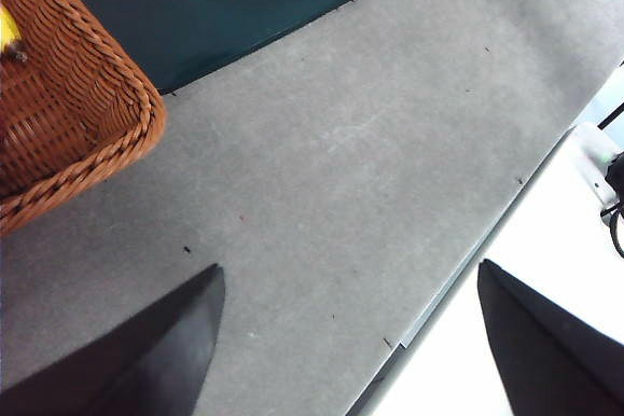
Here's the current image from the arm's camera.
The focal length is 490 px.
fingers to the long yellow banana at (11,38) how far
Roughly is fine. approx 29 cm
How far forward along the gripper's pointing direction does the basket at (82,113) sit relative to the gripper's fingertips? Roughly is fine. That'd be 21 cm.
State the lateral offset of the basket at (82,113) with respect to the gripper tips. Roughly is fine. About 18 cm to the left.
